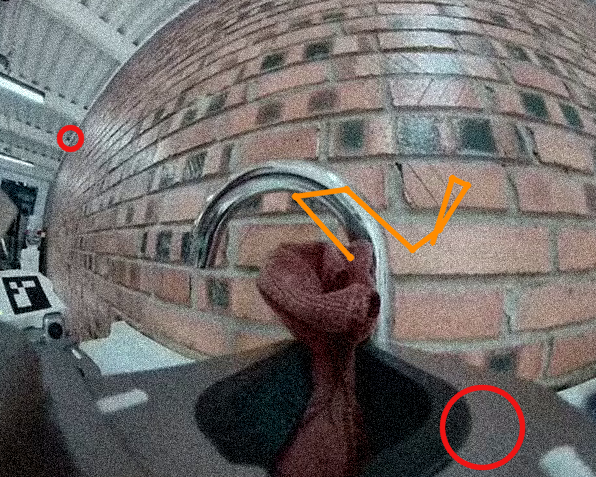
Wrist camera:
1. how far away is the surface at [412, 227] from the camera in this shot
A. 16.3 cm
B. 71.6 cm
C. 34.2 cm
A. 16.3 cm
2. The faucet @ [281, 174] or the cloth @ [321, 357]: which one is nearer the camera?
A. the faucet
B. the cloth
B. the cloth
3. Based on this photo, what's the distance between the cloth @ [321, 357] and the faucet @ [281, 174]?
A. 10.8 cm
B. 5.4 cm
A. 10.8 cm
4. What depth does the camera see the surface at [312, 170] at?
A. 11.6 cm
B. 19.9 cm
A. 11.6 cm
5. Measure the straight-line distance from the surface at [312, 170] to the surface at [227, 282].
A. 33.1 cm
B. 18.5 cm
B. 18.5 cm
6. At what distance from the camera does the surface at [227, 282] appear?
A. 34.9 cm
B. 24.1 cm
B. 24.1 cm
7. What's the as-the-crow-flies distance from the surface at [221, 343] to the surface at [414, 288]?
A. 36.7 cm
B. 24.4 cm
B. 24.4 cm
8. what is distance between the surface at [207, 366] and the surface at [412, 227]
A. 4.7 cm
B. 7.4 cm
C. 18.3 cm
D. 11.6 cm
C. 18.3 cm
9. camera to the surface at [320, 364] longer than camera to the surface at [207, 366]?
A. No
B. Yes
B. Yes
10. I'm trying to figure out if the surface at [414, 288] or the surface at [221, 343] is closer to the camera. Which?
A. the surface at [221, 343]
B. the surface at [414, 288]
B. the surface at [414, 288]
